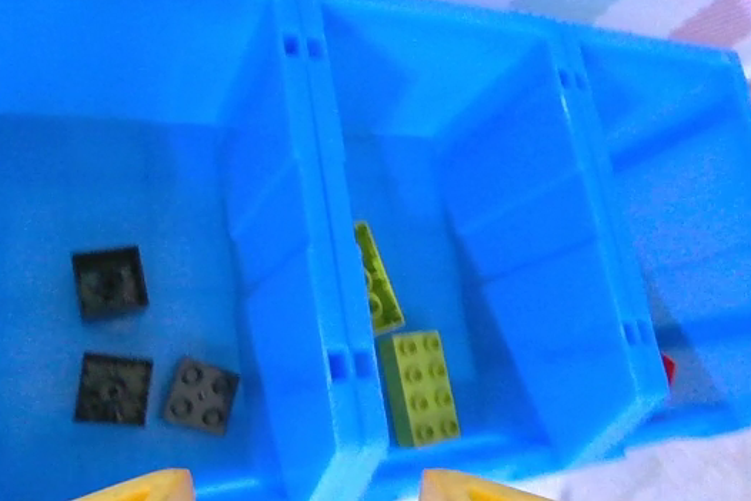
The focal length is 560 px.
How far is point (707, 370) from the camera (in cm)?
37.2
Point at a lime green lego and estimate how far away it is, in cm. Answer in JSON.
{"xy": [421, 407], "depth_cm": 31.5}
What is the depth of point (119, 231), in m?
0.30
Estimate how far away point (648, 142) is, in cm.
40.0
